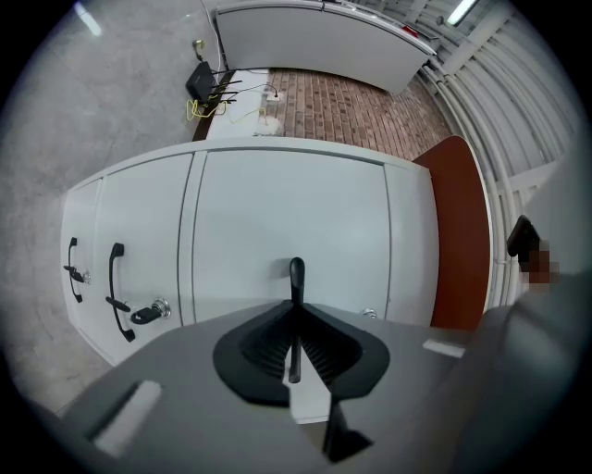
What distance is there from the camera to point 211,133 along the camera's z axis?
62.9cm

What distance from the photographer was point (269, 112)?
0.710 m

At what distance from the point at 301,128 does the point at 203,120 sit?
598mm

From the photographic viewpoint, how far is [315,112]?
739 mm

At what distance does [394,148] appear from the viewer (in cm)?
77.5

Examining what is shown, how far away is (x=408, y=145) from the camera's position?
0.795 meters

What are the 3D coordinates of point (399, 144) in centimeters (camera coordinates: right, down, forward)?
(75.6, -66.2, 78.4)

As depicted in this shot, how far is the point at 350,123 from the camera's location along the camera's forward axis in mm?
756

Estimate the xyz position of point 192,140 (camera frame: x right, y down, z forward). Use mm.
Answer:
(-596, -543, 601)

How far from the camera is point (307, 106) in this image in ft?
2.423

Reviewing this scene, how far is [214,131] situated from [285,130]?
420 millimetres

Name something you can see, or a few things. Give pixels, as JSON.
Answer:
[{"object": "thin black drawer handle", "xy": [297, 273]}]

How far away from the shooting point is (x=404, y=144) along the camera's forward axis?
791mm
